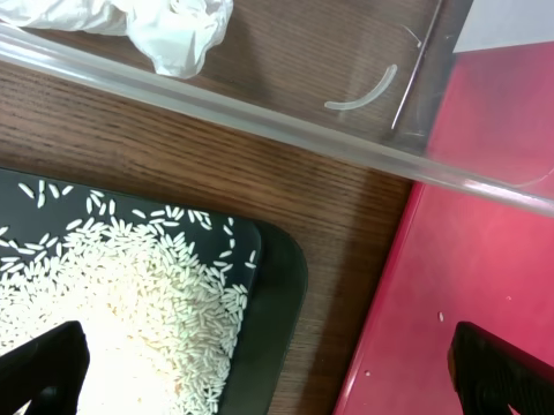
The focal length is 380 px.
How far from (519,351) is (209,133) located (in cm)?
13.4

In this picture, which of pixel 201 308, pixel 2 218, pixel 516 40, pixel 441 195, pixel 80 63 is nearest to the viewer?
pixel 80 63

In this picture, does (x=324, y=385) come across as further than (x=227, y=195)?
Yes

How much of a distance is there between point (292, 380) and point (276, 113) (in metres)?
0.146

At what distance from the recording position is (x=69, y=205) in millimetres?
155

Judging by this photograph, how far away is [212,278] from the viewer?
0.587 ft

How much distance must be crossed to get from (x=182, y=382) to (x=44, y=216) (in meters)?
0.102

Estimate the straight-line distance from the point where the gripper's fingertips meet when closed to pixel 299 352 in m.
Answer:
0.121

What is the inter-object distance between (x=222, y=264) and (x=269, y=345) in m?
0.043

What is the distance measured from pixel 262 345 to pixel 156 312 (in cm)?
5.2

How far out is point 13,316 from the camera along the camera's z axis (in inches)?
6.27

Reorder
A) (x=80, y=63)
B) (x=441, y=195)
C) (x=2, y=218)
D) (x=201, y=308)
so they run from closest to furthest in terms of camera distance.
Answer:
1. (x=80, y=63)
2. (x=2, y=218)
3. (x=201, y=308)
4. (x=441, y=195)

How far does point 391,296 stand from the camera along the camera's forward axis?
20.8 cm

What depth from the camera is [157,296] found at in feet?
0.554

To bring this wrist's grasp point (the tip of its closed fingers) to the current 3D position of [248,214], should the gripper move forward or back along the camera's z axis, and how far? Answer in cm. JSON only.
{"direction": "forward", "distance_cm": 8.3}

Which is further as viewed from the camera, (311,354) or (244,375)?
(311,354)

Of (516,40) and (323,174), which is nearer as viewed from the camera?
(516,40)

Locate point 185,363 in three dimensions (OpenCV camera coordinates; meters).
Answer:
(-0.045, 0.076, 0.181)

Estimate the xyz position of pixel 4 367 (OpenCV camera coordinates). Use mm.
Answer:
(-50, 29, 67)

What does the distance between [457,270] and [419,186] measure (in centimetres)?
5.9

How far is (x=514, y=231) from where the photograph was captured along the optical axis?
218mm

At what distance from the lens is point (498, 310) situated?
23.0 cm

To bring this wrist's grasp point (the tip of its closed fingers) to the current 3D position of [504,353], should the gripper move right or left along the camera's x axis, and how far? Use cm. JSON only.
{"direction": "right", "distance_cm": 4.8}

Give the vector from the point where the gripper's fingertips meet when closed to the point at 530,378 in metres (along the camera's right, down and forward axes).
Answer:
(0.048, -0.003, -0.028)

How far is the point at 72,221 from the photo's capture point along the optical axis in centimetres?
15.7

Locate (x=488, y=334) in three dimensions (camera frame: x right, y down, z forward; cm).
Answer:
(4.8, 2.9, 8.4)

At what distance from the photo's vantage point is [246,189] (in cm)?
17.5
